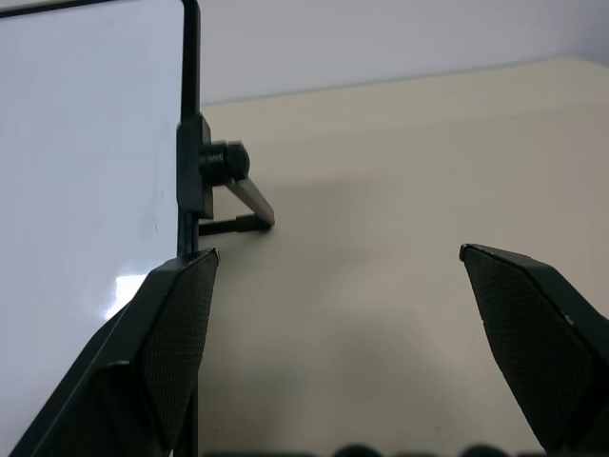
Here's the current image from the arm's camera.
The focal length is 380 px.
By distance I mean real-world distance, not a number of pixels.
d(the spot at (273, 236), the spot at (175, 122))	12 centimeters
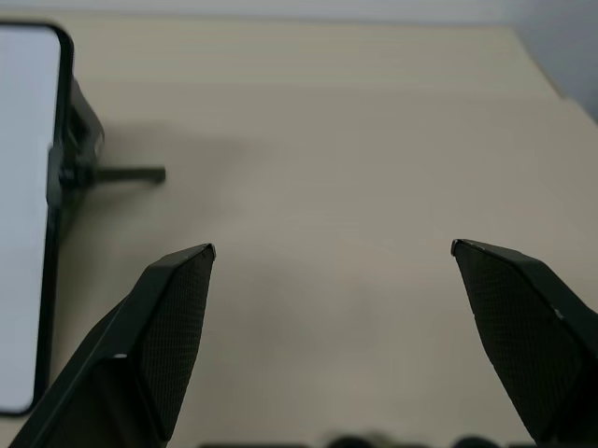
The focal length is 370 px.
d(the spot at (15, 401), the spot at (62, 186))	11 centimeters
